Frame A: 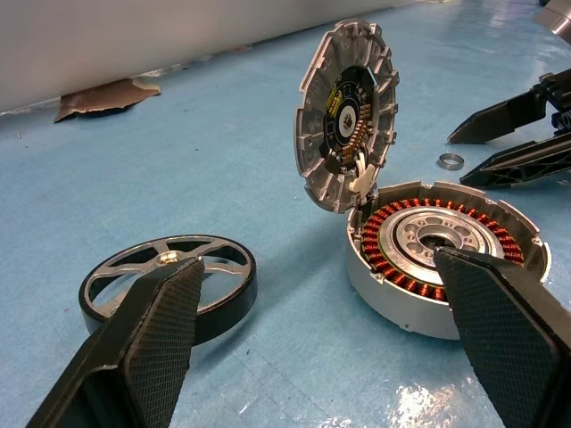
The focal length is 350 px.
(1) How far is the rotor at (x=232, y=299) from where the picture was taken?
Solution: 15.4 cm
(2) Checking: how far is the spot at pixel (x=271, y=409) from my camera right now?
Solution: 14.3 cm
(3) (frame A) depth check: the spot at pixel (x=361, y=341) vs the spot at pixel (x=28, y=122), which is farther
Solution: the spot at pixel (x=28, y=122)
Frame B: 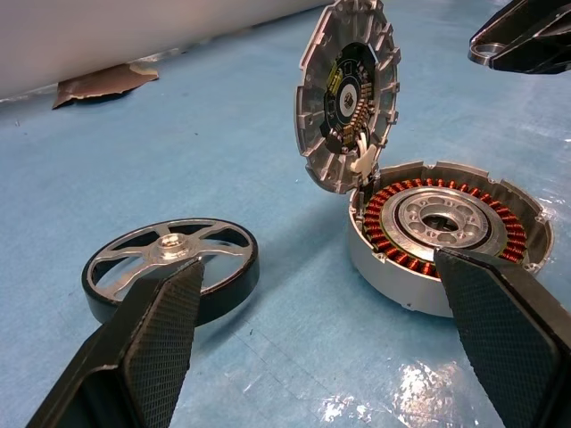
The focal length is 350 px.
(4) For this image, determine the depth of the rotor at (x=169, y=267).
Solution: 8.8 cm
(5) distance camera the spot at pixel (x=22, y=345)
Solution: 16.9 cm
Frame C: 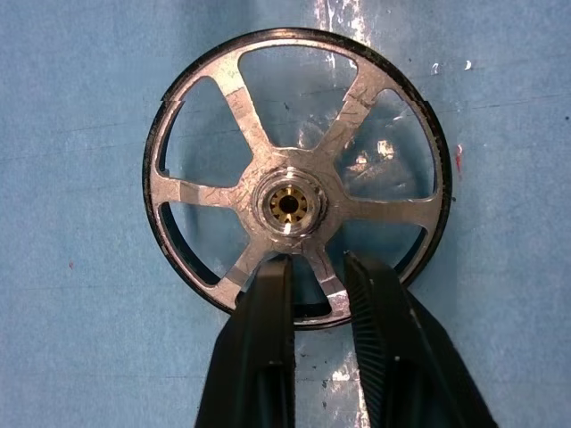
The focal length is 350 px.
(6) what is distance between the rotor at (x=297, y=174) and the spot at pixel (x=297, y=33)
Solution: 3.6 cm
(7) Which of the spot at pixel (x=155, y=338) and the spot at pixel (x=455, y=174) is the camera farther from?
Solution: the spot at pixel (x=155, y=338)
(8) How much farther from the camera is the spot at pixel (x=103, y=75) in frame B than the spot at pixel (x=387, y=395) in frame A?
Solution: 31.2 cm
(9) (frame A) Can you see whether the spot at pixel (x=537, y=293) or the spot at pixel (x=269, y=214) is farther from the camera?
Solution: the spot at pixel (x=269, y=214)
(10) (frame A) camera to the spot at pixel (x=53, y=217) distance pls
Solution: 26.6 cm
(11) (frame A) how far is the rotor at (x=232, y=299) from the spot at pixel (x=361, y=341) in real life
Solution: 6.5 cm
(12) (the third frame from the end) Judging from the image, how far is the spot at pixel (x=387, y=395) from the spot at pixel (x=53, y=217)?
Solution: 26.2 cm
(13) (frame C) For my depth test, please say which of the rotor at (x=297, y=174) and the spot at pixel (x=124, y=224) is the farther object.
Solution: the spot at pixel (x=124, y=224)
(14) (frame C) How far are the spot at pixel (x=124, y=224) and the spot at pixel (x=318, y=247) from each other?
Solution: 7.9 cm
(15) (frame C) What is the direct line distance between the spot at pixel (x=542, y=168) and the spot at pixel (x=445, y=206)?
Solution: 3.7 cm
